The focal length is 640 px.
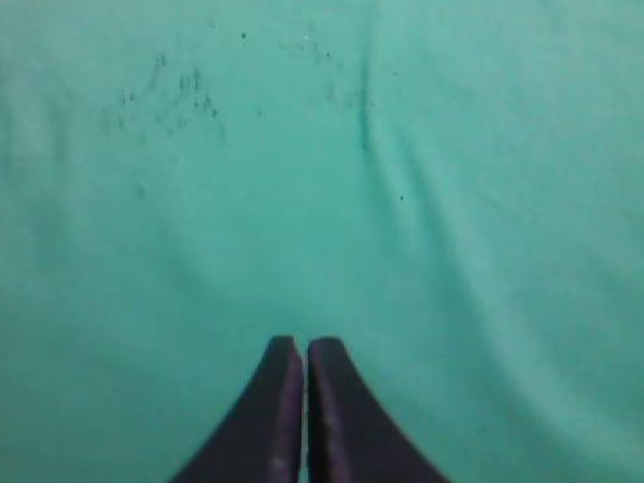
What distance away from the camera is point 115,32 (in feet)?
1.036

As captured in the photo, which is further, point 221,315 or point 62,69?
point 62,69

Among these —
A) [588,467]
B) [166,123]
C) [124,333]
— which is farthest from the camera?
[166,123]

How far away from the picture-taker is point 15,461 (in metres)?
0.269

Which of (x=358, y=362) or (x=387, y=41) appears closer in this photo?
(x=358, y=362)

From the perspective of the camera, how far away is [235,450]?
8.0cm

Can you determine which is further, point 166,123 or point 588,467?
point 166,123

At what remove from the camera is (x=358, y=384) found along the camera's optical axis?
9.9 centimetres

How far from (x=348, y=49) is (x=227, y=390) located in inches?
6.57

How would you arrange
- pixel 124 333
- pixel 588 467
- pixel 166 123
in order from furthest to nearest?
pixel 166 123 → pixel 124 333 → pixel 588 467

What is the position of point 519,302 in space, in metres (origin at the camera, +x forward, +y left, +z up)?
(0.276, -0.082, -0.025)

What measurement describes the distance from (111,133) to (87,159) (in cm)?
1.7

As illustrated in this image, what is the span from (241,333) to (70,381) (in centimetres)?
7.4

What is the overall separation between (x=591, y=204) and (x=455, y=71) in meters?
0.086

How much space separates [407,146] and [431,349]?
0.298 ft

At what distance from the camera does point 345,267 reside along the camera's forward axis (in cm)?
28.2

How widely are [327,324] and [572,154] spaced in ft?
0.437

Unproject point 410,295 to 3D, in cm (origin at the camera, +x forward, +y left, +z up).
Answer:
(27.8, -3.7, -2.3)

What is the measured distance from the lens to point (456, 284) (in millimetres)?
278

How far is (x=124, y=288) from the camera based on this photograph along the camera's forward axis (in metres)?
0.284

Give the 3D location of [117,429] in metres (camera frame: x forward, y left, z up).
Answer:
(0.270, 0.084, -0.077)

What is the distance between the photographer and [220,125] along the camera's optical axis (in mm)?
301

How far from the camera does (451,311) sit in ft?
0.904
